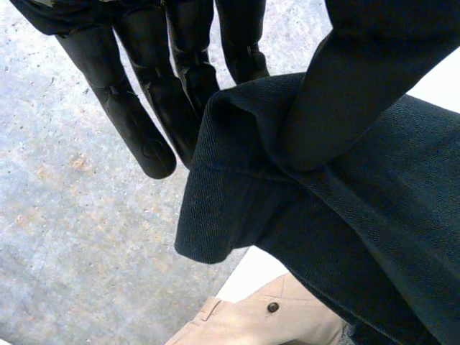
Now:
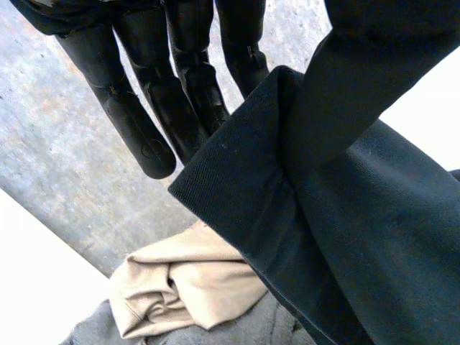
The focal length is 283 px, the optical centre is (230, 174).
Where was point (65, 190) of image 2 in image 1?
[54, 307]
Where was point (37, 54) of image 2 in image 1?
[3, 172]
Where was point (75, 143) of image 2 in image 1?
[58, 252]
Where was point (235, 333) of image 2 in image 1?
out of view
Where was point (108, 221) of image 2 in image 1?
[109, 329]
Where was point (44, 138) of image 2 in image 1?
[23, 255]
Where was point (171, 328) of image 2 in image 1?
out of view
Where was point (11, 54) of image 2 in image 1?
out of view
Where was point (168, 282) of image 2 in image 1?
out of view
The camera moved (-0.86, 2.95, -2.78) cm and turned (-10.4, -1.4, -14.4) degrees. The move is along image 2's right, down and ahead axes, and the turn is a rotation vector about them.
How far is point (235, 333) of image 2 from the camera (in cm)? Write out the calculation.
Match in image 1: out of view, so can't triangulate
Depth ~ 32.2 cm
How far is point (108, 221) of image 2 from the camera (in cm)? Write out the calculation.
Match in image 1: (109, 329)
Lens distortion: small
Without the rotation = (109, 329) rotated by (10.4, 1.4, 14.4) degrees = (99, 237)
Disparity in y = 237 - 221 = 16 px
Pixels from centre = 237 - 174 = 63 px
Depth = (focal length * move down - pixels from centre * move ahead) / disparity = (283 * 2.95 - 63 * (-2.78)) / 16 = (834.85 - (-175.14)) / 16 = 1009.99 / 16 = 63.1 cm
